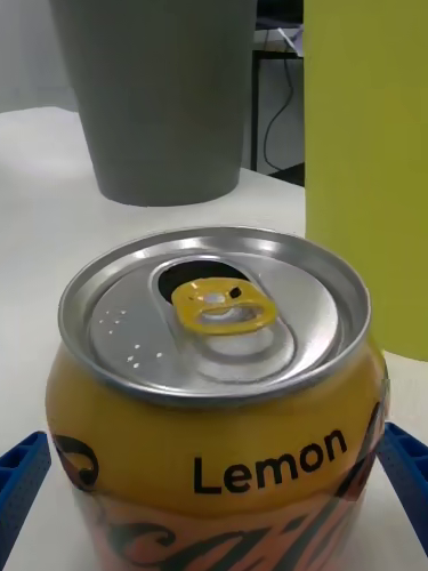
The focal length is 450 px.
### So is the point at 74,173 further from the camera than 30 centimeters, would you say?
Yes

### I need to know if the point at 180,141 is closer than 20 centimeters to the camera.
No

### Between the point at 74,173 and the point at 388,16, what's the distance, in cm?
roughly 47.7 centimeters

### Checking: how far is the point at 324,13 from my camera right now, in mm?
The point at 324,13 sits about 210 millimeters away.

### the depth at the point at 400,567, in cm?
Roughly 15.8 centimeters.

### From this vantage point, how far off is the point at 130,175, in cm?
Roughly 45.5 centimeters.

